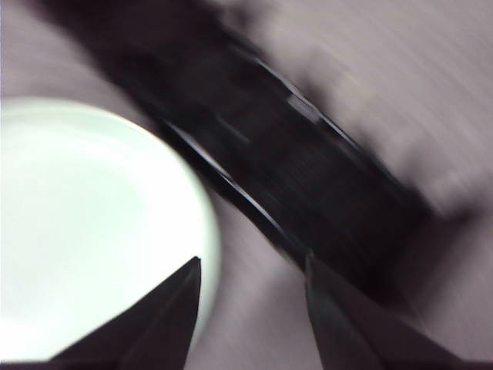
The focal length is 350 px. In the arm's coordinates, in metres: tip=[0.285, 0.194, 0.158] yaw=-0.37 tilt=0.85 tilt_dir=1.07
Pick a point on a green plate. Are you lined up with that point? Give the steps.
Green plate: pixel (84, 230)
Going straight down, the gripper lands at: (223, 313)
Error right in the picture ≈ -0.099 m
Error up in the picture ≈ 0.050 m
Picture right, in the arm's axes = (cos(yaw), sin(yaw)) = (cos(-0.37), sin(-0.37)) = (0.932, -0.362)
Picture up, in the arm's axes = (-sin(yaw), cos(yaw)) = (0.362, 0.932)
Move = error right × picture right + error up × picture up = -0.099 × (0.932, -0.362) + 0.050 × (0.362, 0.932) = (-0.074, 0.082) m
Goal = tip + move = (0.285, 0.194) + (-0.074, 0.082) = (0.211, 0.276) m
Length of the move = √((-0.074)² + 0.082²) = 0.110 m
Lined up (within 0.02 m)? 0.110 ≥ 0.02, so no
